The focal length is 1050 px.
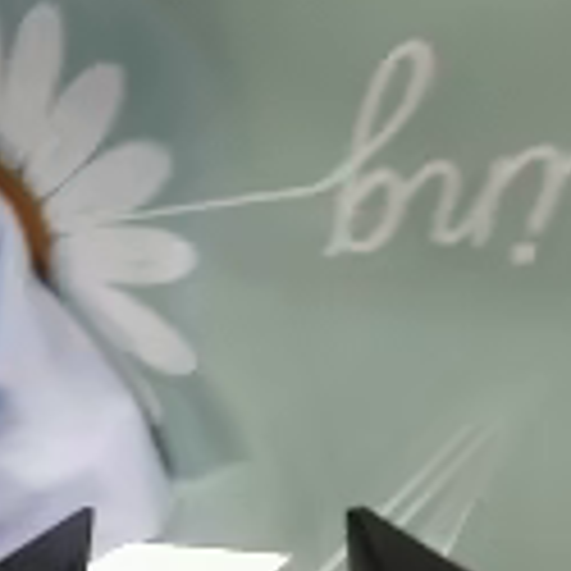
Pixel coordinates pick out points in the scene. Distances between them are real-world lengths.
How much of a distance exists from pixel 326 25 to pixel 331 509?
109 millimetres

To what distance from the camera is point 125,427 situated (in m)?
0.264

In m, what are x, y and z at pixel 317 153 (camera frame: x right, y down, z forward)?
(0.006, -0.027, 0.216)

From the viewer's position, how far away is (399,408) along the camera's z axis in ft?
0.738

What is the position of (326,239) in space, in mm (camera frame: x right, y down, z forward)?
(9, -10, 221)

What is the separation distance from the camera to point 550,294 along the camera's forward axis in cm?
20.1

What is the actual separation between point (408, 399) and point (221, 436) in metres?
0.053

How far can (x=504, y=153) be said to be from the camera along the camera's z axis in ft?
0.646

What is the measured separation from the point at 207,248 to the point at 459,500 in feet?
0.256

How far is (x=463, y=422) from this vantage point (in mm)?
218

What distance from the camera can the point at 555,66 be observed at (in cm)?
18.8

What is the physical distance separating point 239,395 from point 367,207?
60 millimetres

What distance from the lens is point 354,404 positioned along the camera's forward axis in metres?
0.231

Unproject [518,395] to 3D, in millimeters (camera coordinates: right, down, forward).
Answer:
(46, 22, 210)

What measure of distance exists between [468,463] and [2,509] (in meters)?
0.140

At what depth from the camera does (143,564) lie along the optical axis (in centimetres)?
28.3

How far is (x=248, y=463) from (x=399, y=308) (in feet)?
0.199

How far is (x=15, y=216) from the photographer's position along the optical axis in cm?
25.7
